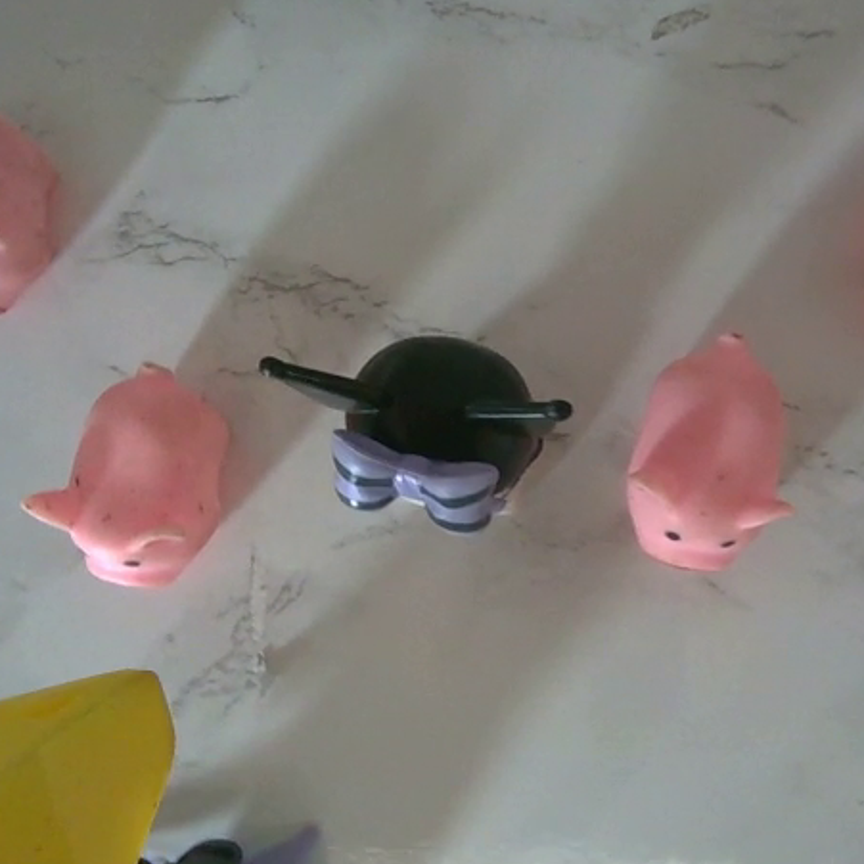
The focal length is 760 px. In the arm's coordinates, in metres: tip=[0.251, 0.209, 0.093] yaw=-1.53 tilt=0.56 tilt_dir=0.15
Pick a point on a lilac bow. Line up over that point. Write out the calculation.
Lilac bow: pixel (458, 483)
Where the gripper would land: (557, 626)
Gap right in the image ≈ -0.014 m
Gap up in the image ≈ 0.030 m
Image right, in the arm's axes = (cos(yaw), sin(yaw)) = (cos(-1.53), sin(-1.53)) = (0.041, -0.999)
Image up, in the arm's axes = (-sin(yaw), cos(yaw)) = (0.999, 0.041)
Move = gap right × image right + gap up × image up = -0.014 × (0.041, -0.999) + 0.030 × (0.999, 0.041) = (0.029, 0.015) m
Target = tip + move = (0.251, 0.209) + (0.029, 0.015) = (0.280, 0.224) m
Length of the move = √(0.029² + 0.015²) = 0.033 m
Lined up before moving (within 0.02 m)? 0.033 ≥ 0.02, so no
